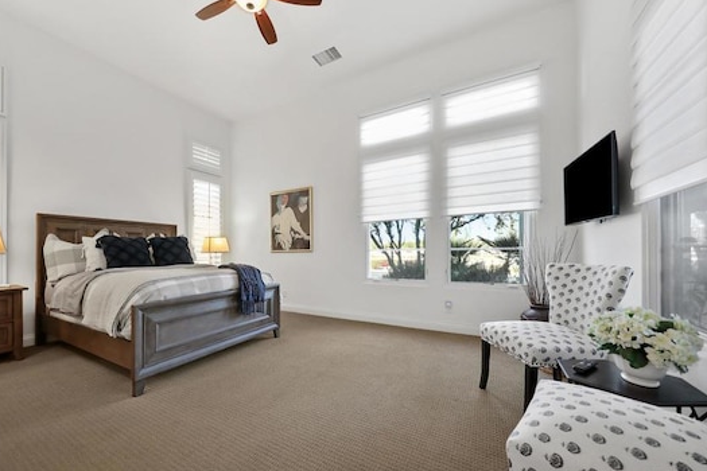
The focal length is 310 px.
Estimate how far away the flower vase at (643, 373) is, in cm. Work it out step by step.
Edge pixels: (610, 356), (667, 371)
Actual size ≈ 22.4 cm
Apparent size = sqrt((667 - 610)^2 + (371 - 356)^2) = 59 px
Depth = focal length * actual size / apparent size = 310 * 22.4 / 59 = 117.7 cm
